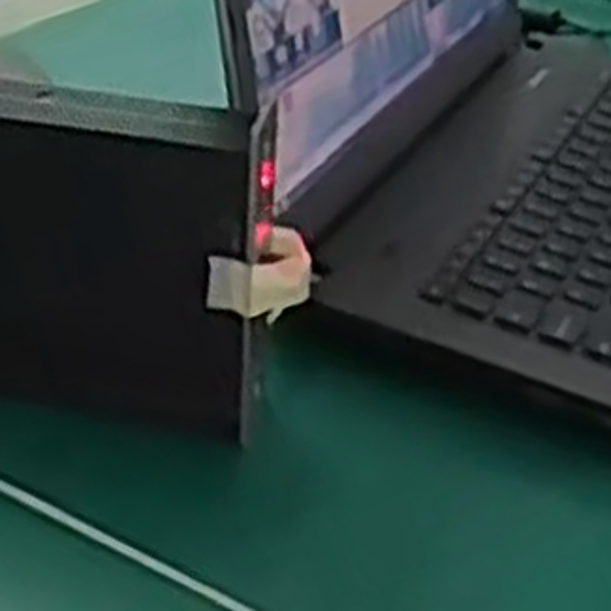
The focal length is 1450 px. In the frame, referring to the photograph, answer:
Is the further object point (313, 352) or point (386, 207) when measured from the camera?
point (386, 207)

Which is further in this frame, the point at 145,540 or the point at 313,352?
the point at 313,352

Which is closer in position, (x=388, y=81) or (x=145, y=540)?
(x=145, y=540)

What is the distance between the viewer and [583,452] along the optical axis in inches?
21.60

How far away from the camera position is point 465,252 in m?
0.628

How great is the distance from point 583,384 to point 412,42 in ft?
0.736

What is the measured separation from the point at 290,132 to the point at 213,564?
7.45 inches

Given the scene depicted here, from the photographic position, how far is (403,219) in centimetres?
64.2

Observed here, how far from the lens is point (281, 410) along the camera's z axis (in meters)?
0.549

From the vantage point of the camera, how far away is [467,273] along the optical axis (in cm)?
61.7

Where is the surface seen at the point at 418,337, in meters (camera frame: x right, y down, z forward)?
(0.045, 0.013, 0.572)

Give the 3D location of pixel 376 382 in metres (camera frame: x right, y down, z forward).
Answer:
(0.028, 0.030, 0.561)

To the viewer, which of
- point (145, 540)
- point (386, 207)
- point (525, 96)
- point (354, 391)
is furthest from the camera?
point (525, 96)

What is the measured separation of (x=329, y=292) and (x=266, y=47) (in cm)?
10.1

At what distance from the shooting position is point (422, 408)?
1.824 feet

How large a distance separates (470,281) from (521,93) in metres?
0.208

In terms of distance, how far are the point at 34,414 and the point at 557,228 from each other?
25.3cm

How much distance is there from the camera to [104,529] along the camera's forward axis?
1.670 feet

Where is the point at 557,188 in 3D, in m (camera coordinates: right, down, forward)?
(0.121, -0.056, 0.687)

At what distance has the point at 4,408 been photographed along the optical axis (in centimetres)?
54.2

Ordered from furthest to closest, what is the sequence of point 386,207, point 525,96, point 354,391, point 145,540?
1. point 525,96
2. point 386,207
3. point 354,391
4. point 145,540

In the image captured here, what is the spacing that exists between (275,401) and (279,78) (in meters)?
0.132

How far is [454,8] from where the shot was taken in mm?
760
